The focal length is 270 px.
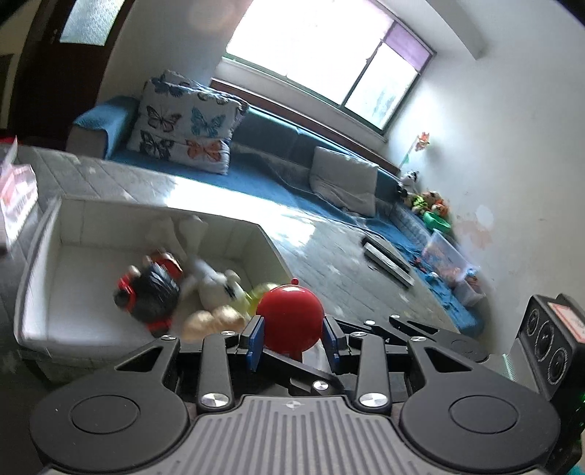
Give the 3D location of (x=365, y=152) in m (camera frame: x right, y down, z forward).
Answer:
(0.694, -1.036, 2.512)

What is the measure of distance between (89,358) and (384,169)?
8.998ft

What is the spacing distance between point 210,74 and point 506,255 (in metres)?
2.495

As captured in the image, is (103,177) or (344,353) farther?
(103,177)

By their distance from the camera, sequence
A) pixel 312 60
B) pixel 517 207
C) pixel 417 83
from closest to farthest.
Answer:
pixel 517 207
pixel 312 60
pixel 417 83

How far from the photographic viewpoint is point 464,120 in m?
1.987

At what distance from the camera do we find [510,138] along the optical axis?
5.209 feet

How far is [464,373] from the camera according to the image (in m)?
0.064

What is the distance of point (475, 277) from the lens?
1.734 meters

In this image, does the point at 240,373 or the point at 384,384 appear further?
the point at 240,373

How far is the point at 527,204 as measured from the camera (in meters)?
1.476

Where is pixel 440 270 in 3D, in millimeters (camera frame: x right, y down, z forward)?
(1067, 107, 1812)

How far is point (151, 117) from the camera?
121.3 centimetres

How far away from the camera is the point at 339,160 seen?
1956 mm

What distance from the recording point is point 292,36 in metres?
1.963

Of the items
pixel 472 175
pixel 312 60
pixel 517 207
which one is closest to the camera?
pixel 517 207

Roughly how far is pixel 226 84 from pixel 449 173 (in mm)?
2061

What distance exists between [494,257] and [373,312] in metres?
1.844

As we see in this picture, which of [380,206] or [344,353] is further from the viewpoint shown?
[380,206]

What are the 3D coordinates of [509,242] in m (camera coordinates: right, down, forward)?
(1.618, -0.110, 1.591)

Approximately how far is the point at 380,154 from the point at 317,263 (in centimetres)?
281.3

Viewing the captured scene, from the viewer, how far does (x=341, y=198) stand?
1.977 m

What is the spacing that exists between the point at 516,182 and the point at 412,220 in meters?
0.988
